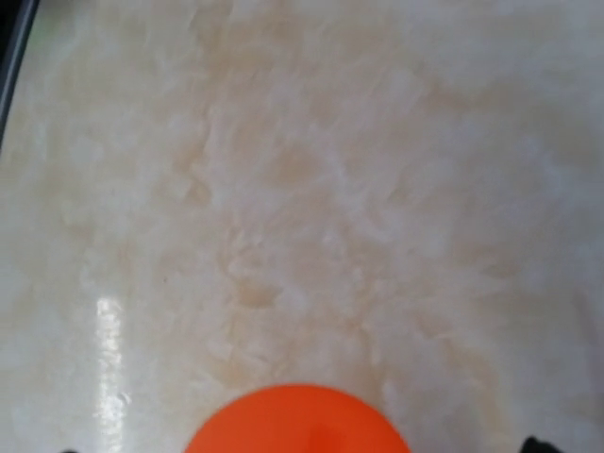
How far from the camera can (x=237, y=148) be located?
253 millimetres

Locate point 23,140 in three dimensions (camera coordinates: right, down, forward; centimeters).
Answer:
(-16.0, -5.1, 25.7)

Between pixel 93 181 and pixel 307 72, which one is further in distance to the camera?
pixel 307 72

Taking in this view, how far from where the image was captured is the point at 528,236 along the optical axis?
0.23 metres

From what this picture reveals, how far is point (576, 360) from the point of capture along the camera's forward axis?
202 millimetres

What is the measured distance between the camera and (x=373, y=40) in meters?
0.29

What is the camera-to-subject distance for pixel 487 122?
263 millimetres

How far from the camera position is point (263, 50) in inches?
11.31

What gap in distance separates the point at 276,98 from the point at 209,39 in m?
0.07

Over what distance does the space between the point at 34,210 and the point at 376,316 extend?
0.598 feet

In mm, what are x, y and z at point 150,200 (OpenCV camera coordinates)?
(-75, -13, 239)

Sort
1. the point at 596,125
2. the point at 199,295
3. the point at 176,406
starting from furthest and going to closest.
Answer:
the point at 596,125, the point at 199,295, the point at 176,406

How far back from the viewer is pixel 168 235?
0.753 feet

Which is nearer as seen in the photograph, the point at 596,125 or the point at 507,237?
the point at 507,237

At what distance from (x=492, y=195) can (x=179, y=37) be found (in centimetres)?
21.3

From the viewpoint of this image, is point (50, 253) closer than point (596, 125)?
Yes

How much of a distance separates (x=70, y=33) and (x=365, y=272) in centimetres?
25.4

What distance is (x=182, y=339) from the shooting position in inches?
8.15

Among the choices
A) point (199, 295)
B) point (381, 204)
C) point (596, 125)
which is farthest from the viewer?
point (596, 125)

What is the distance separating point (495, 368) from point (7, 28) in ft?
1.21

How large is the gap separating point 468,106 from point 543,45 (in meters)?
0.09

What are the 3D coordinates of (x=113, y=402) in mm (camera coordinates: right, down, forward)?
(-79, 76, 193)

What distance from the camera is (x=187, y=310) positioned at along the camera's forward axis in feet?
0.70
